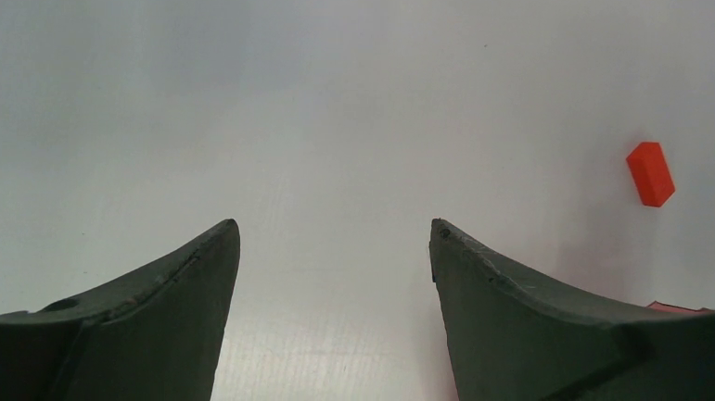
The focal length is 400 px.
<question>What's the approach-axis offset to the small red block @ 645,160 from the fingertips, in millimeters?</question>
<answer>131 millimeters</answer>
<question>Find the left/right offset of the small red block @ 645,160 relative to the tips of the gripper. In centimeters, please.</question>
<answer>right 24.8 centimeters</answer>
